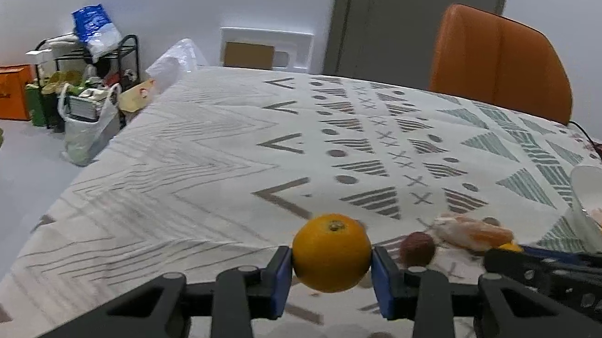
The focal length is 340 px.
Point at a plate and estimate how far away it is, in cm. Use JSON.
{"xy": [596, 188], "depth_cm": 32.3}
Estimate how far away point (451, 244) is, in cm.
25.0
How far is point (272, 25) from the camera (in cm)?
154.8
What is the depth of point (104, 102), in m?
1.26
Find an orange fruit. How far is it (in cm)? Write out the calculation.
Position in the image: (330, 251)
Edges: (331, 213), (331, 292)
Apparent size = 292 - 213 = 79 px
True size ≈ 3.3 cm
Distance = focal length × true size / apparent size = 340 × 3.3 / 79 = 14.2 cm
